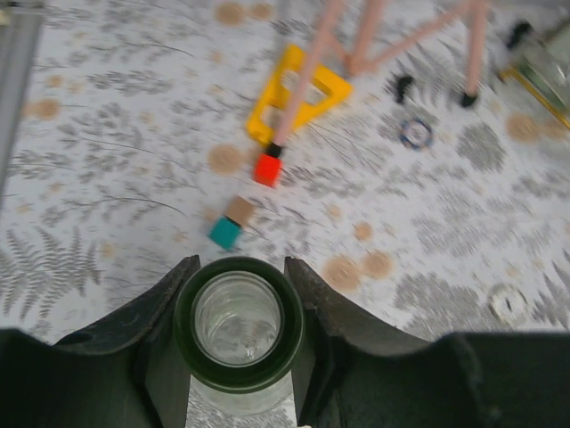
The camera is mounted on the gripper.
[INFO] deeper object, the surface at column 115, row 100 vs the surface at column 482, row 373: surface at column 115, row 100
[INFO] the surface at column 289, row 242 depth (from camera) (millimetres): 417
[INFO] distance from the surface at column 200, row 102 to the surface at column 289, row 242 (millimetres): 199
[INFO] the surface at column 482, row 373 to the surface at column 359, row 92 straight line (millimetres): 474
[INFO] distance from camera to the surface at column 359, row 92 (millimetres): 475
